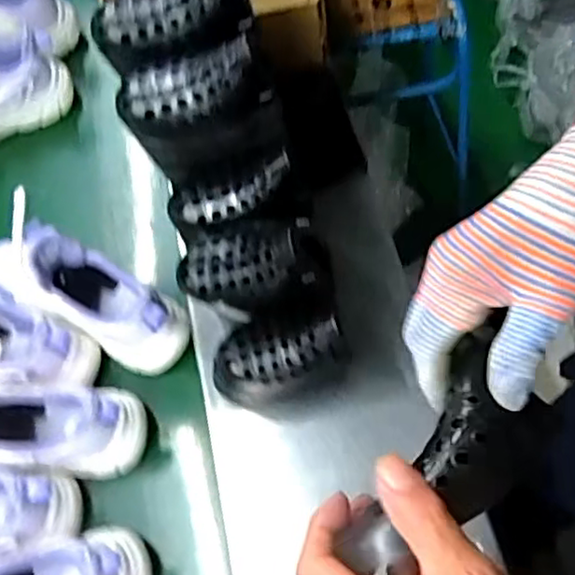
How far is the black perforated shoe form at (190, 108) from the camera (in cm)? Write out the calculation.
Endpoints: (131, 132), (269, 77)
Physical size ≈ 14.4 cm
Size in the image = √((269 − 131)² + (132 − 77)²) = 149 px
Focal length ≈ 660 px
Depth = focal length × physical size / size in the image = 660 × 14.4 / 149 = 63.8 cm
